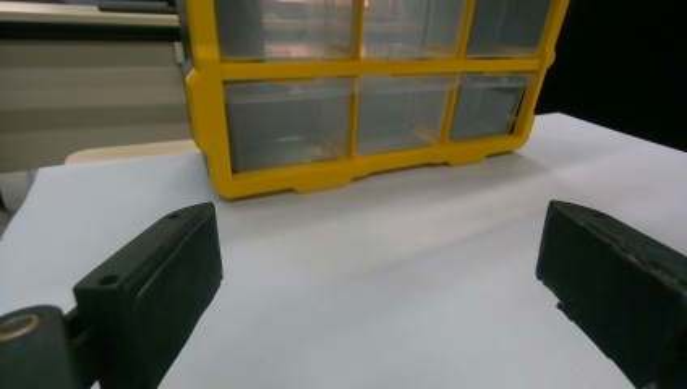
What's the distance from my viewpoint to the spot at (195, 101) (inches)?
10.3
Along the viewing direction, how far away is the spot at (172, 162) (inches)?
15.2
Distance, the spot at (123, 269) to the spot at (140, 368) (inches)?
0.7
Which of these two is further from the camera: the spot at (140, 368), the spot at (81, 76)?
spot at (81, 76)
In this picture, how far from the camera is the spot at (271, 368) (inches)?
7.2
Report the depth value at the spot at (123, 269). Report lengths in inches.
2.4
